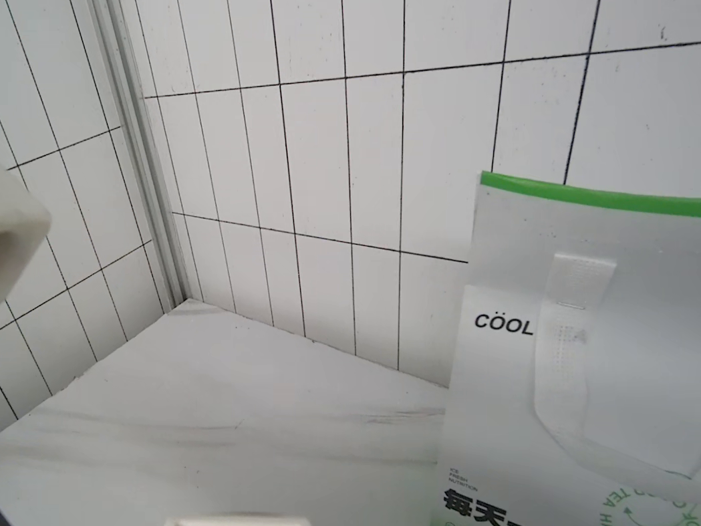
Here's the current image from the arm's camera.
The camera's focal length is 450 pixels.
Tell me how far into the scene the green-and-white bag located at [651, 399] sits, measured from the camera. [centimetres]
28.3
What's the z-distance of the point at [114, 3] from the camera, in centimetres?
56.5
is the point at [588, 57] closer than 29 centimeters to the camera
nope
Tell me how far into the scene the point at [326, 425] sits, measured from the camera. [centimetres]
47.2
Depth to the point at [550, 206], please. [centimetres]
25.7
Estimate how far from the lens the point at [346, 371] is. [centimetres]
54.5
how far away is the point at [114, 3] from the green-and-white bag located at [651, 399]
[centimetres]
66.9
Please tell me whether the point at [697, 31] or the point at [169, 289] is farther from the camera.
point at [169, 289]
